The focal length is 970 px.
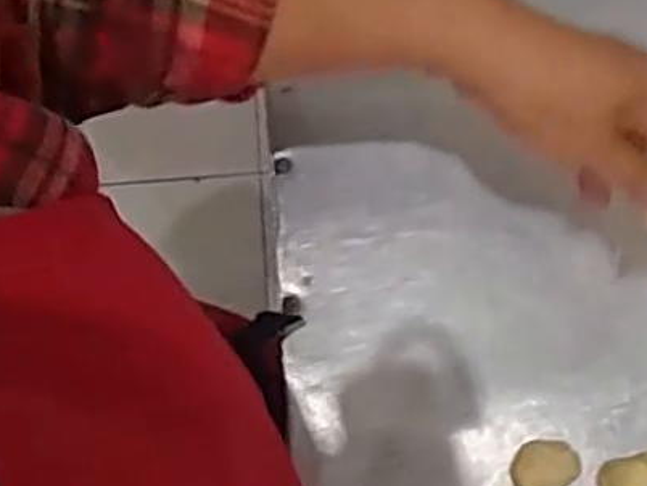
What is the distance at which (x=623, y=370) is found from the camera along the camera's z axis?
520 millimetres

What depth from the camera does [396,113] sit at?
1.902 ft

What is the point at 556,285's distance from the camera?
528mm

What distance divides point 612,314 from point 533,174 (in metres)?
0.100

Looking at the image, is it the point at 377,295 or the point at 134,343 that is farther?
the point at 377,295

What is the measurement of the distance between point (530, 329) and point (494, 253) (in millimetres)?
46

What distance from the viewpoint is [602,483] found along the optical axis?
501 millimetres

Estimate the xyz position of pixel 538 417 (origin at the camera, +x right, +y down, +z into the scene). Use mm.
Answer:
(117, 95, 521)

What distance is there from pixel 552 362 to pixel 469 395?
0.049m

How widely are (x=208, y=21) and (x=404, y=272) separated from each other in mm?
205

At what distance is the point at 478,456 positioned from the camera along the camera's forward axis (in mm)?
519

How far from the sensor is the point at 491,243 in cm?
54.0

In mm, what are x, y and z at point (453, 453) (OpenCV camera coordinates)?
(70, 114, 521)

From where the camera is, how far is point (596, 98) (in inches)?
16.05

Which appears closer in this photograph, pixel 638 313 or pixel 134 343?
pixel 134 343

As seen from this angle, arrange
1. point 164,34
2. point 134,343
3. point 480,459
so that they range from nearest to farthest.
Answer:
point 134,343 → point 164,34 → point 480,459

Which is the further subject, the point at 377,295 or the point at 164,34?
the point at 377,295

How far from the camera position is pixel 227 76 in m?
0.410

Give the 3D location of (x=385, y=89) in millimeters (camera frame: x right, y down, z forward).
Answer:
(37, -91, 572)

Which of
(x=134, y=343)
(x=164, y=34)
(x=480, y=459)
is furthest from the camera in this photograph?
(x=480, y=459)

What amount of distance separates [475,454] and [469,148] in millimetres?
183

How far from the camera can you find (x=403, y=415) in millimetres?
526
